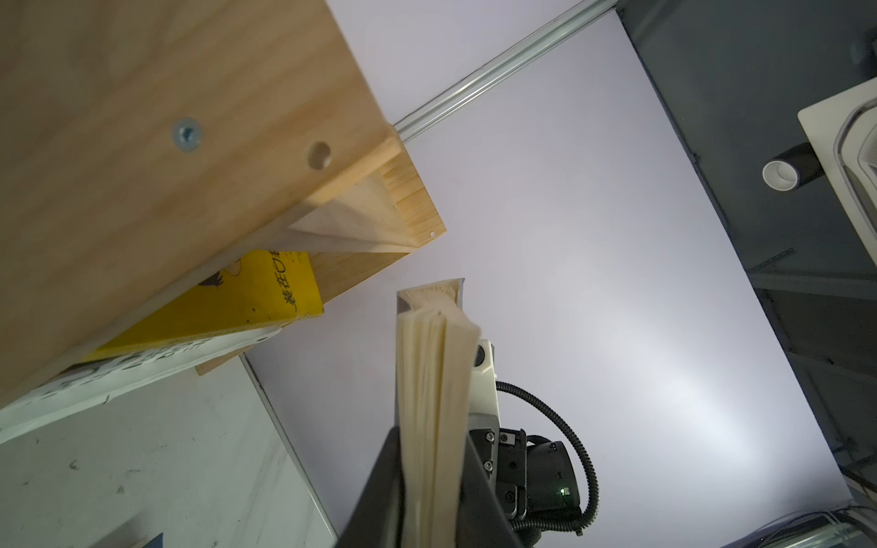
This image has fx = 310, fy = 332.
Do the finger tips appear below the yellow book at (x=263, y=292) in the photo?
Yes.
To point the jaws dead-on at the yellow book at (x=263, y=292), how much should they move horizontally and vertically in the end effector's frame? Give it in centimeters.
13.0 centimeters to the left; 3.7 centimeters down.
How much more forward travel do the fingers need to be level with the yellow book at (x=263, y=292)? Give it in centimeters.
15.2 centimeters.
